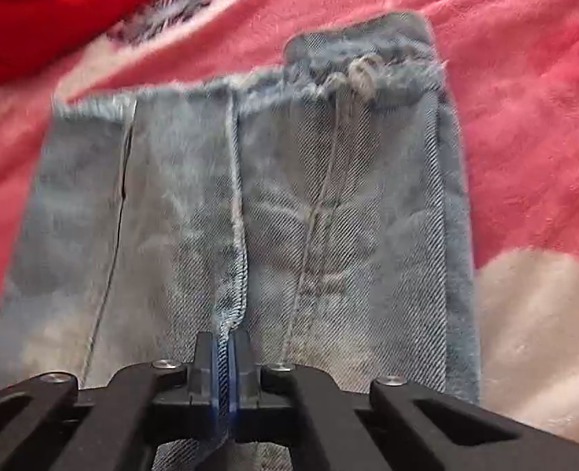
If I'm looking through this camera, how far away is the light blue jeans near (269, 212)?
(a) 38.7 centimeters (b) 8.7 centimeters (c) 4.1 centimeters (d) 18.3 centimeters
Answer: d
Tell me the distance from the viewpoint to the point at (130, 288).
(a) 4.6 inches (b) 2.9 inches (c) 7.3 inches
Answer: c
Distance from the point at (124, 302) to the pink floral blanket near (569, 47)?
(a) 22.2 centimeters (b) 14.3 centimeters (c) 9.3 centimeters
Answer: a
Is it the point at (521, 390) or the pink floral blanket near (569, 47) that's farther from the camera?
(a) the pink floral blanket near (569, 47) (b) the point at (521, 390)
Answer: a
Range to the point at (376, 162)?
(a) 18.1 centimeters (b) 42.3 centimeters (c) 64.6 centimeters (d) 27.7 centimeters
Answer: a
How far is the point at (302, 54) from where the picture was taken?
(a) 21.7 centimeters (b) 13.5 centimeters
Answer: a
